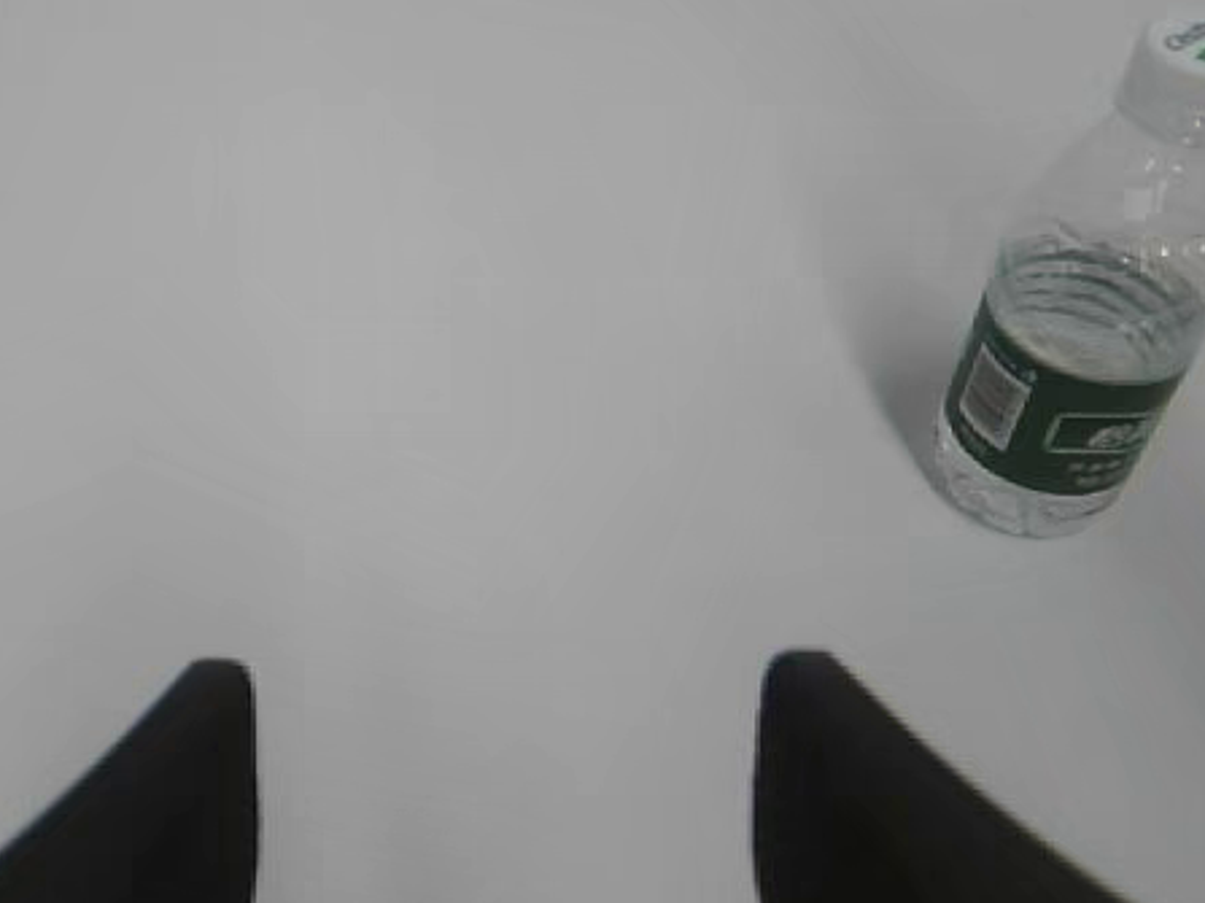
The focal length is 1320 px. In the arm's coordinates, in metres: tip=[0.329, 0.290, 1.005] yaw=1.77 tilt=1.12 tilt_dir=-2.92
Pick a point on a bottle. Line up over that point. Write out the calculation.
Bottle: pixel (1085, 327)
Spot straight below the gripper: below the picture
Offset right in the picture ≈ 0.156 m
Offset up in the picture ≈ 0.202 m
Picture right, in the arm's axes = (cos(yaw), sin(yaw)) = (cos(1.77), sin(1.77)) = (-0.198, 0.980)
Picture up, in the arm's axes = (-sin(yaw), cos(yaw)) = (-0.980, -0.198)
Move = offset right × picture right + offset up × picture up = 0.156 × (-0.198, 0.980) + 0.202 × (-0.980, -0.198) = (-0.229, 0.113) m
Target = tip + move = (0.329, 0.290) + (-0.229, 0.113) = (0.100, 0.403) m
Length of the move = √((-0.229)² + 0.113²) = 0.255 m
Lined up before the move (within 0.02 m)? 0.255 ≥ 0.02, so no
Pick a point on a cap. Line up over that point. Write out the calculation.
Cap: pixel (1203, 55)
Spot straight below the gripper: below the picture
Offset right in the picture ≈ 0.175 m
Offset up in the picture ≈ 0.233 m
Picture right, in the arm's axes = (cos(yaw), sin(yaw)) = (cos(1.77), sin(1.77)) = (-0.198, 0.980)
Picture up, in the arm's axes = (-sin(yaw), cos(yaw)) = (-0.980, -0.198)
Move = offset right × picture right + offset up × picture up = 0.175 × (-0.198, 0.980) + 0.233 × (-0.980, -0.198) = (-0.263, 0.125) m
Target = tip + move = (0.329, 0.290) + (-0.263, 0.125) = (0.066, 0.415) m
Length of the move = √((-0.263)² + 0.125²) = 0.291 m
Lined up before the move (within 0.02 m)? 0.291 ≥ 0.02, so no
